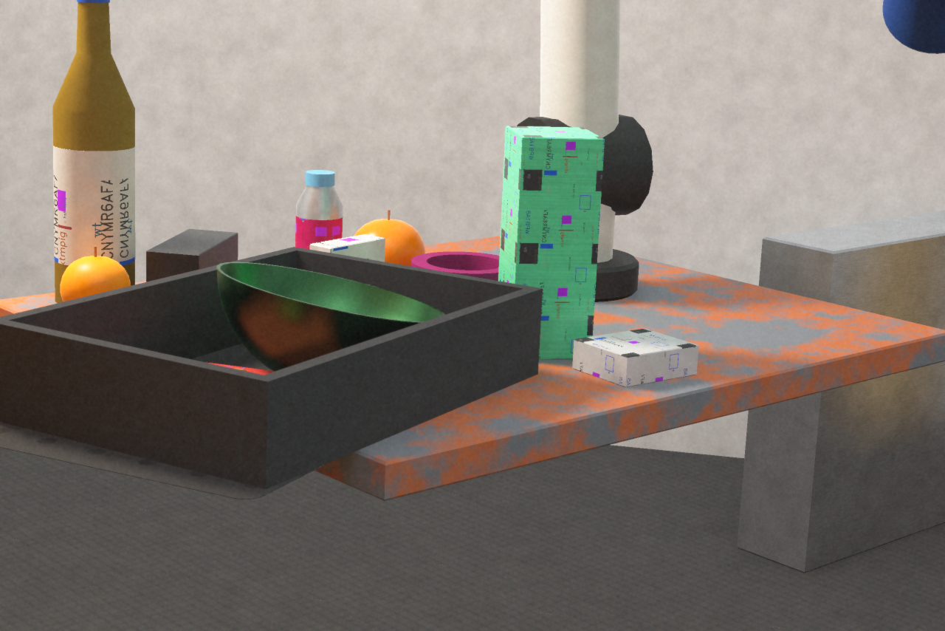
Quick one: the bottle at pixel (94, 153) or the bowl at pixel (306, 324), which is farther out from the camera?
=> the bottle
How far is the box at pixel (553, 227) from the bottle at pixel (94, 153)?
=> 44cm
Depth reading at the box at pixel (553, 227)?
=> 152cm
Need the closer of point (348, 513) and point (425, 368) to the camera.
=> point (425, 368)
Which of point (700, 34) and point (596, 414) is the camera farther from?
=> point (700, 34)
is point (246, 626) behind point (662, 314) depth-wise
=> yes
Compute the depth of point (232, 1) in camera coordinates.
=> 390cm
